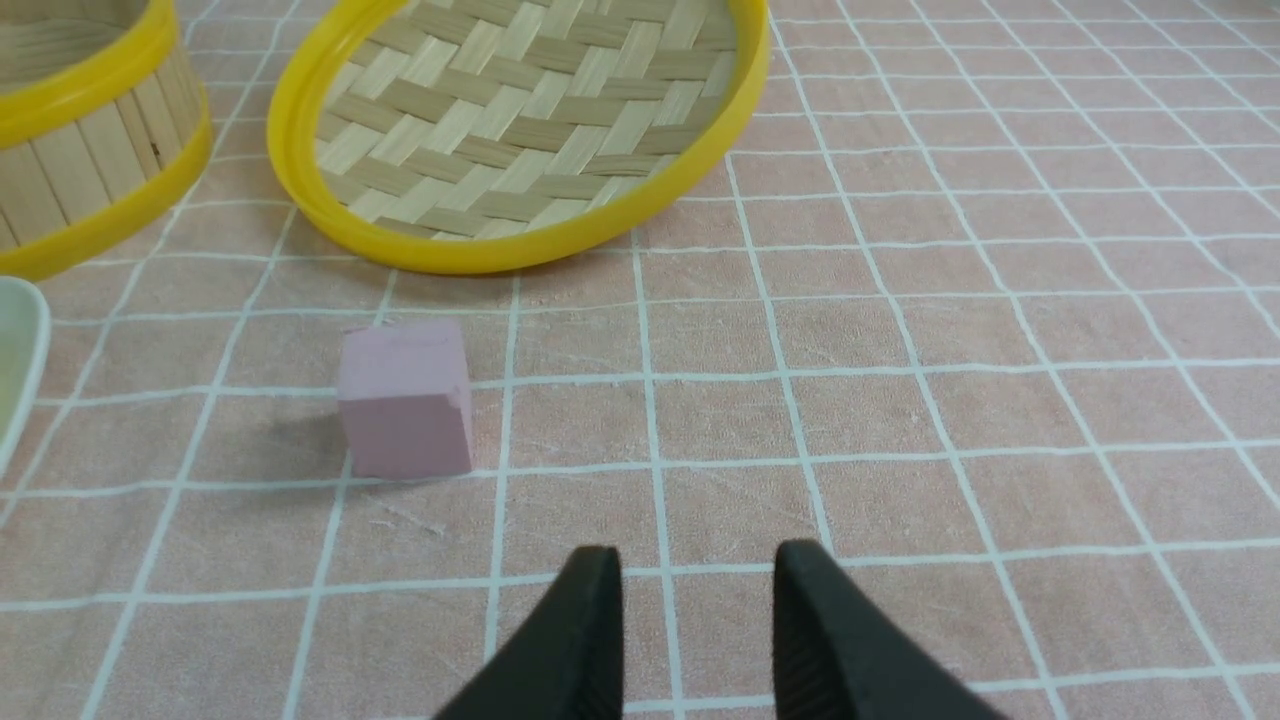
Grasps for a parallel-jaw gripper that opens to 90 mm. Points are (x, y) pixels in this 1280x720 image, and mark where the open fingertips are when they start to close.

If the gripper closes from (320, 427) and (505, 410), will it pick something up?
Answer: Yes

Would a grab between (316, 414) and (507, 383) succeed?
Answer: Yes

